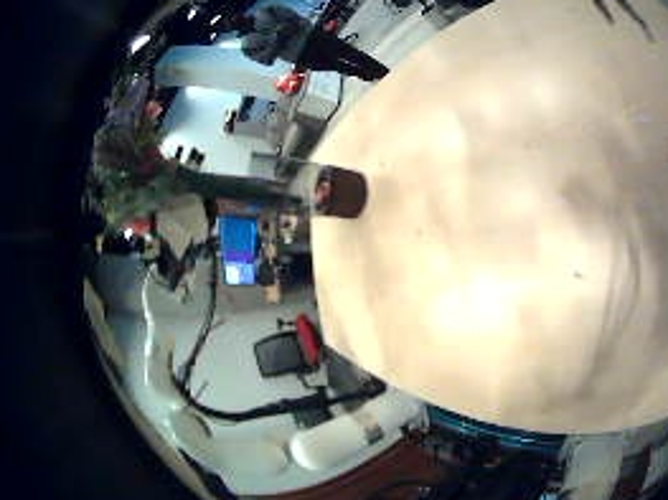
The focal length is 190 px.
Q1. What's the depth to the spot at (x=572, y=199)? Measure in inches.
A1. 3.2in

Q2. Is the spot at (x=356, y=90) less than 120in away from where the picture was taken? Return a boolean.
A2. true

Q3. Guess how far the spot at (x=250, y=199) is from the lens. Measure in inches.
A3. 14.0in

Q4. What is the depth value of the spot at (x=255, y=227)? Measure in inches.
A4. 73.7in

